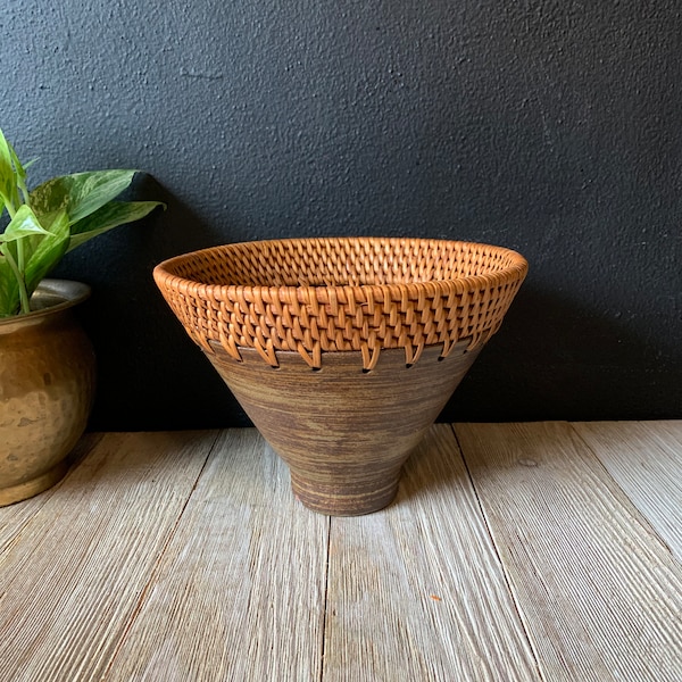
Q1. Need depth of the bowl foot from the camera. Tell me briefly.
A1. Estimated at 585 mm.

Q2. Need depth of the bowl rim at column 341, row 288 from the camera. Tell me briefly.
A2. Estimated at 474 mm.

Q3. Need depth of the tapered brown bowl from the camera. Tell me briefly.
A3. Estimated at 497 mm.

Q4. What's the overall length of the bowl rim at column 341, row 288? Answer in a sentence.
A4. It's 202 mm long.

